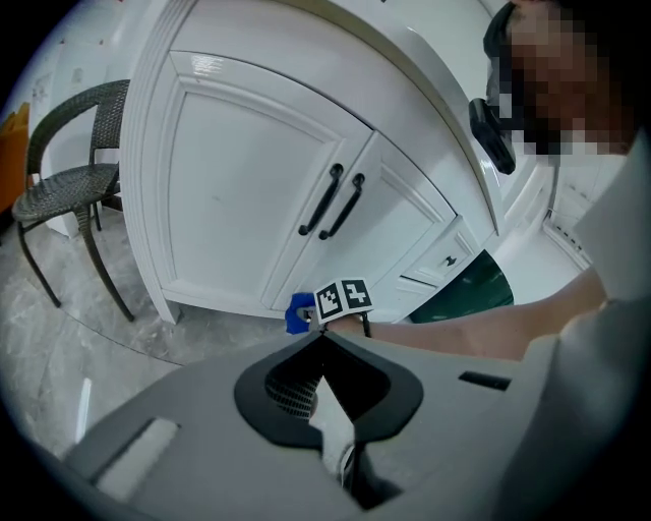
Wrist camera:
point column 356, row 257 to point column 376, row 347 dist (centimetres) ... 25.5
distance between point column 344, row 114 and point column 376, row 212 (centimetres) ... 16.2
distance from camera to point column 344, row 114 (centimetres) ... 15.0
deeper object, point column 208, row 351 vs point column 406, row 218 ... point column 208, row 351
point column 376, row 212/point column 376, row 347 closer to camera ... point column 376, row 347
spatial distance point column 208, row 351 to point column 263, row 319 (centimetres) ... 23.1
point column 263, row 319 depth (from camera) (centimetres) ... 54.6
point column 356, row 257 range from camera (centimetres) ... 32.7
